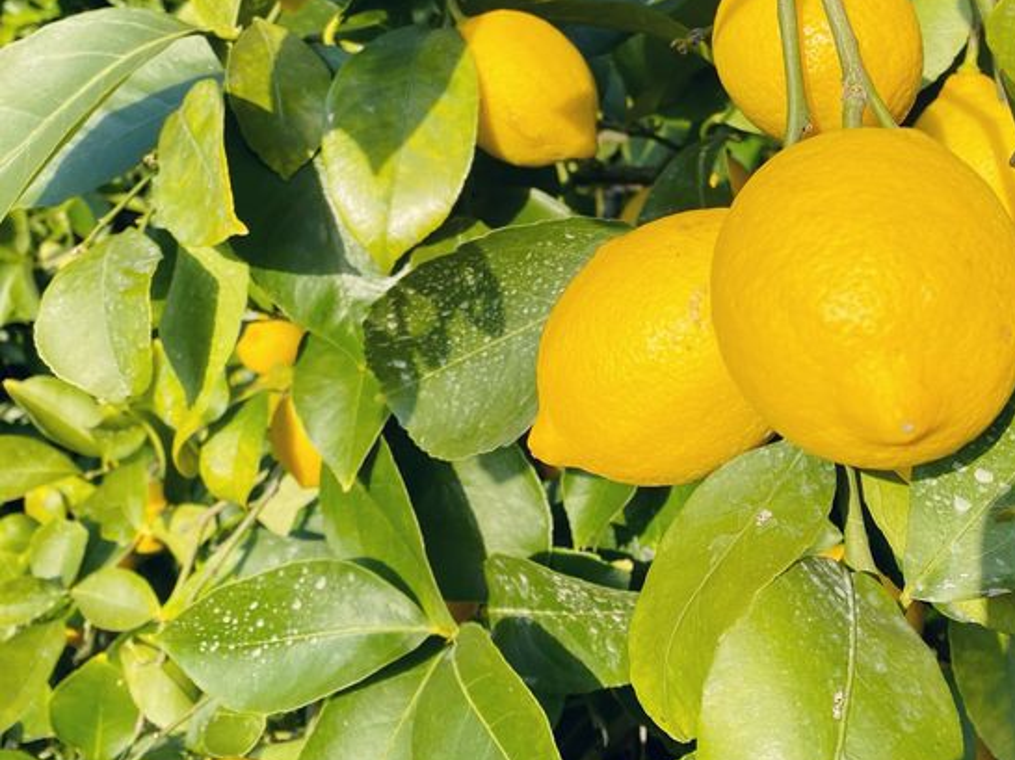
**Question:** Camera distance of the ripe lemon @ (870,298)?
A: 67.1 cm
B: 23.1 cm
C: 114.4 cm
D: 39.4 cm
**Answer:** D

